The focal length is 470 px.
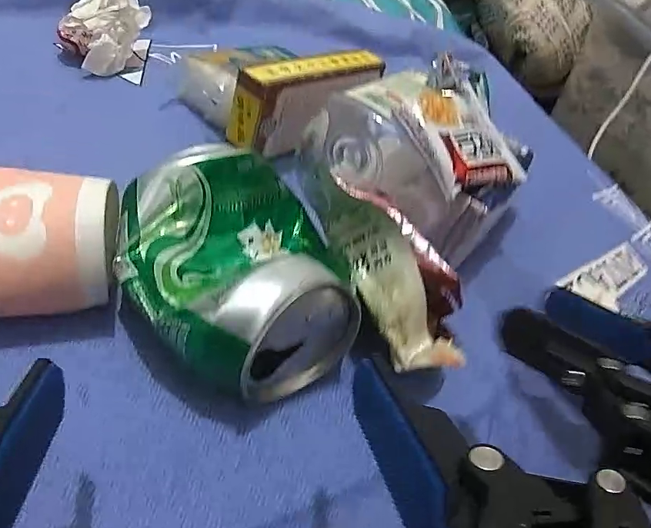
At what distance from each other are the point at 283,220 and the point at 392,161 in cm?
7.7

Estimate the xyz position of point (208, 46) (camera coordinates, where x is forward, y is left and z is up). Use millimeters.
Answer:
(391, 100, 200)

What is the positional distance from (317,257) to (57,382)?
0.12 meters

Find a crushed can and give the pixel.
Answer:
[233, 262]

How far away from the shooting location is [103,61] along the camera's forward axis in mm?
303

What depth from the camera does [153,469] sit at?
0.493ft

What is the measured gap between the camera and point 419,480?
0.264 feet

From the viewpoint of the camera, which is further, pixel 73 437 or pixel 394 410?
pixel 73 437

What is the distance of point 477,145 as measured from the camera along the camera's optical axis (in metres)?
0.25

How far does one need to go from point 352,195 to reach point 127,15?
0.25 metres

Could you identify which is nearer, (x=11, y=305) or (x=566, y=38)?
(x=11, y=305)

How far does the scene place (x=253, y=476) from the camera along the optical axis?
163 mm

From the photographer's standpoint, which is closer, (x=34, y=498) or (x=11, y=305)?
(x=34, y=498)

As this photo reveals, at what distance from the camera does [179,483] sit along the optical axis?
0.495 feet

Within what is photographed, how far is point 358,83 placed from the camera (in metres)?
0.30

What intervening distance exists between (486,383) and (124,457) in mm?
175

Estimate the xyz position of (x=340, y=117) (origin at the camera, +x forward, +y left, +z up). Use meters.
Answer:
(0.256, -0.010, 0.081)

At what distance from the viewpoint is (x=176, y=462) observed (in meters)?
0.15
